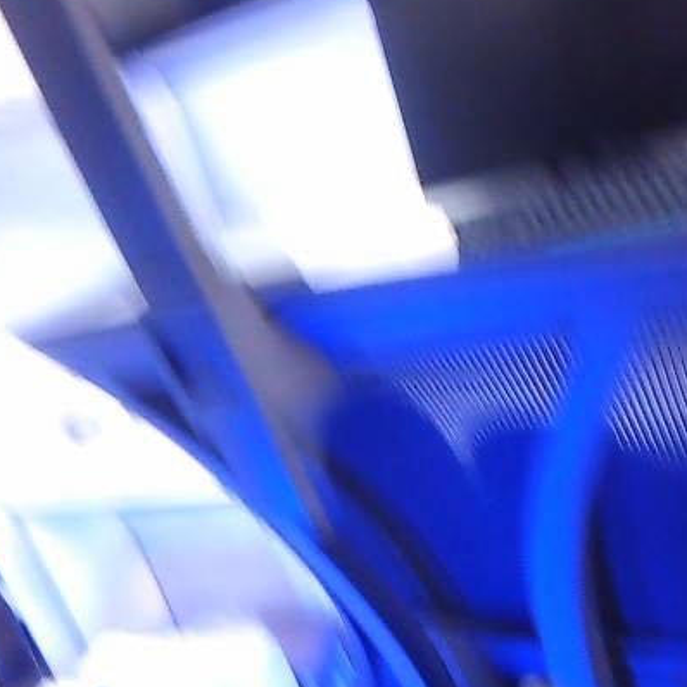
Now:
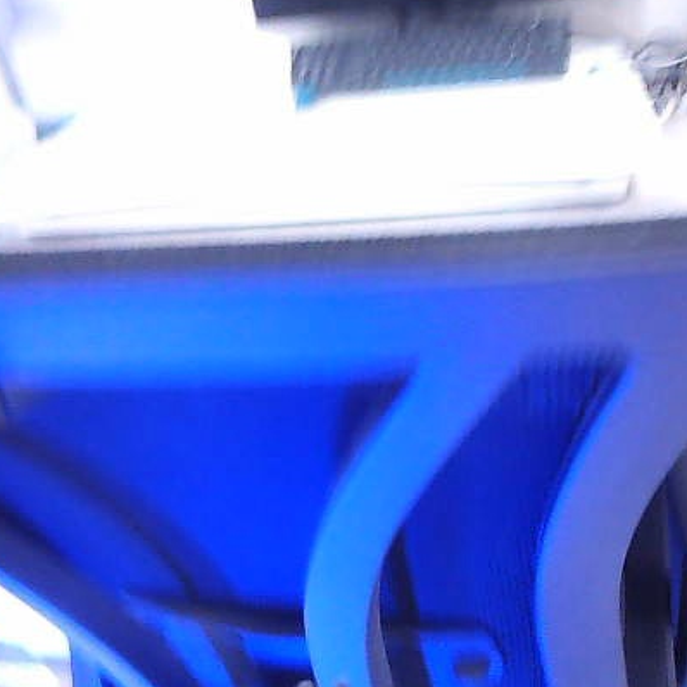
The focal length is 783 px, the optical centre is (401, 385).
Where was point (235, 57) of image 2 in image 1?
[404, 228]
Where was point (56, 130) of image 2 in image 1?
hidden
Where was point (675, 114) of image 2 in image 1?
out of view
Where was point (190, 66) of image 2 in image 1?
[365, 240]
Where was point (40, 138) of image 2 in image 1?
hidden
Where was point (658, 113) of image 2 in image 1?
out of view
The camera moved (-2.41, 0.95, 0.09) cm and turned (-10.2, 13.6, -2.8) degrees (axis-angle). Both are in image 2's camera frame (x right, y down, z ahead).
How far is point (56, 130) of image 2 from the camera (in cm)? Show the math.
Match in image 1: hidden, so can't triangulate
Depth ~ 135.6 cm
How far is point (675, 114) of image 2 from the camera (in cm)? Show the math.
Match in image 1: out of view, so can't triangulate
Depth ~ 99.3 cm
